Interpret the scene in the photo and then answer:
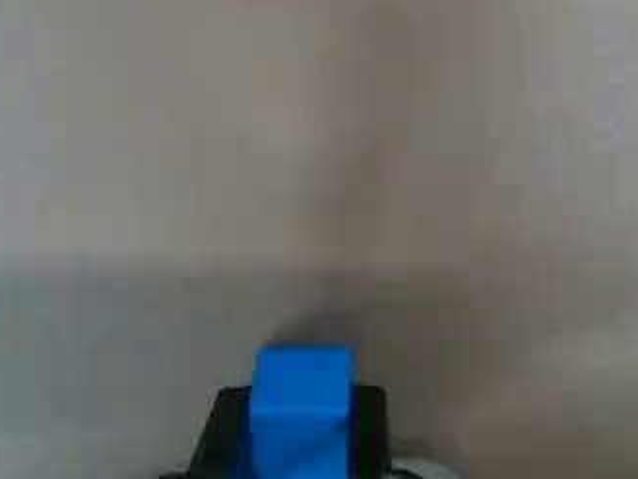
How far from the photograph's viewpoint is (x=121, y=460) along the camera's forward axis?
0.580ft

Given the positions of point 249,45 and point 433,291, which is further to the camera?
point 433,291

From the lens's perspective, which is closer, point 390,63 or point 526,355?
point 390,63

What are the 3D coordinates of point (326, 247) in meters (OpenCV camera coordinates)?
(0.002, 0.001, 0.147)

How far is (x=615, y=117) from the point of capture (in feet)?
0.427

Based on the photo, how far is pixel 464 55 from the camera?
126 mm

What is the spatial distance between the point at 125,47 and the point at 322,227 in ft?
0.161

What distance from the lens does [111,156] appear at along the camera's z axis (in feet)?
0.459

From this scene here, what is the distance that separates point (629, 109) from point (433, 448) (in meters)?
0.086

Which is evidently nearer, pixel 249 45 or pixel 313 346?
pixel 249 45

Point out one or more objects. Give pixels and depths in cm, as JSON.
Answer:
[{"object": "blue cube", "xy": [301, 412], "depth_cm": 14.1}]

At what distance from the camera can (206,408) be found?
16.8cm

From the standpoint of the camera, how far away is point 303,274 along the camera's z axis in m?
0.150

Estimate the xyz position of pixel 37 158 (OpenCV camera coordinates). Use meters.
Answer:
(-0.052, -0.015, 0.141)

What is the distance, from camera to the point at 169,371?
16.4 cm

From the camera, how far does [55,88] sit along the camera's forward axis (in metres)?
0.134
